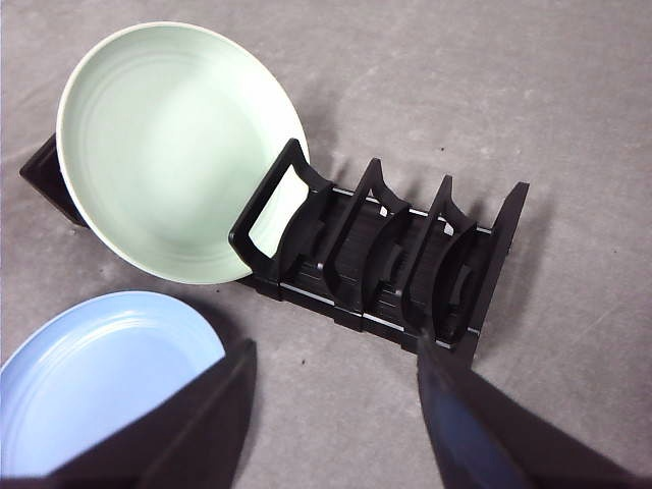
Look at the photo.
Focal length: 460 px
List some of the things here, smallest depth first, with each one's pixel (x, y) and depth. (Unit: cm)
- black dish rack: [365, 259]; 35.3 cm
- light green plate: [166, 131]; 36.1 cm
- blue plate: [104, 363]; 37.4 cm

